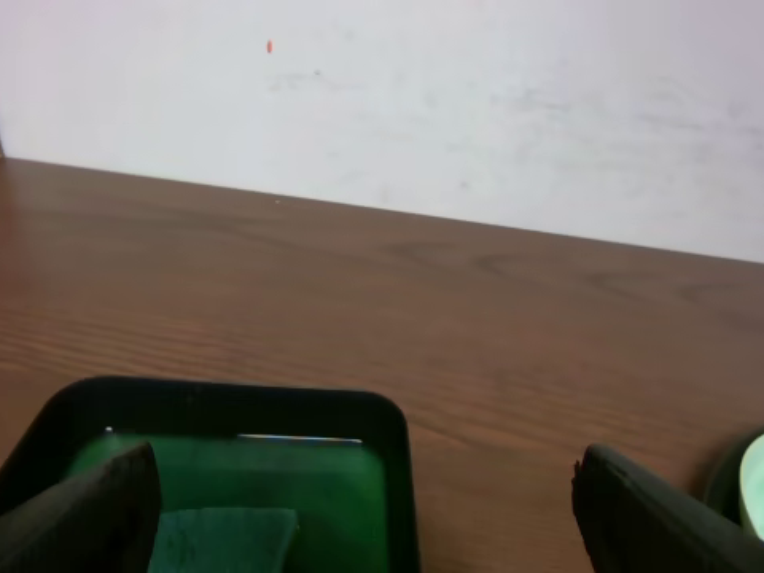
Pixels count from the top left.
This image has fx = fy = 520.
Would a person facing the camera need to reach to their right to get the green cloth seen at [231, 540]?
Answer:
yes
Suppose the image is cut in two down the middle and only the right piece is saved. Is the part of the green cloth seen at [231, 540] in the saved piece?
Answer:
no
